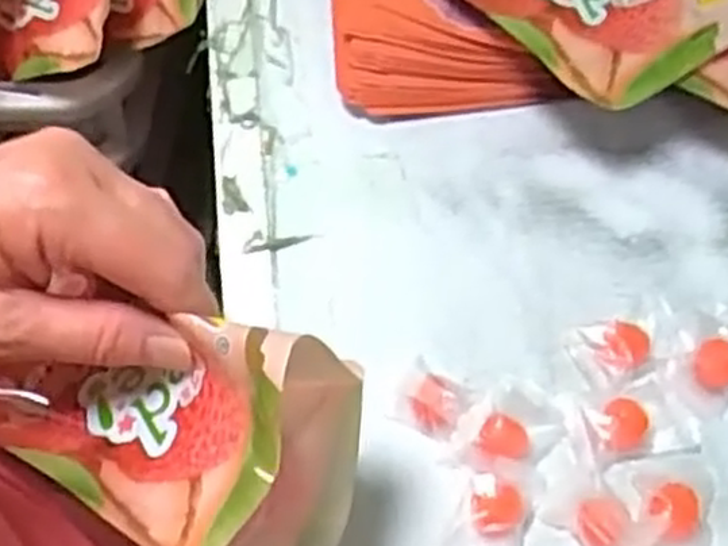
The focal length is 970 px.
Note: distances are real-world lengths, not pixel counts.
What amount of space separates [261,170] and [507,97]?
0.136 meters

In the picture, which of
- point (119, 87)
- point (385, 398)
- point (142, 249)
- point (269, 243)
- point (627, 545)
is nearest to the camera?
point (142, 249)

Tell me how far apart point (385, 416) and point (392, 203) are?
0.392ft

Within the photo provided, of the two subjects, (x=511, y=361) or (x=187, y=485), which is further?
(x=511, y=361)

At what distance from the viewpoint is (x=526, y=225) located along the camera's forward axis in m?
0.481

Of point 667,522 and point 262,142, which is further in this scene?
point 262,142

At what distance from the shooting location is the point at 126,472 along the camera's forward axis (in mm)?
310

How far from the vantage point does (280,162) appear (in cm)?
50.5

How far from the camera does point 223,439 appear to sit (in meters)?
0.301

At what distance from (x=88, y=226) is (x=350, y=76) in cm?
26.0

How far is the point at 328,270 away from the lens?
472 mm

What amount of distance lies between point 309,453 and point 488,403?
104 millimetres

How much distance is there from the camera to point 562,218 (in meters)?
0.483

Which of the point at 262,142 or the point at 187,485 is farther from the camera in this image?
the point at 262,142

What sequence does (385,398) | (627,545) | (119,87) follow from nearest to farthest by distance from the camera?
(627,545) < (385,398) < (119,87)

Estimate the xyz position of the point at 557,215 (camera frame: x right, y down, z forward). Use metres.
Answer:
(0.096, -0.029, 0.484)

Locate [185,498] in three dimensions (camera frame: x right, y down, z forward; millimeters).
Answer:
(-54, 69, 294)

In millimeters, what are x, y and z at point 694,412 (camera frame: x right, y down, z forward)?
(145, 61, 427)

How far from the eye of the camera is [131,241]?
29.0cm

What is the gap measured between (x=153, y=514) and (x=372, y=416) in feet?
0.498

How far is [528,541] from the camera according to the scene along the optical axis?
0.397 metres

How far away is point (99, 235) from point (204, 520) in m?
0.090

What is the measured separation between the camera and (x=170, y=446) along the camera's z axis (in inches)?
12.41
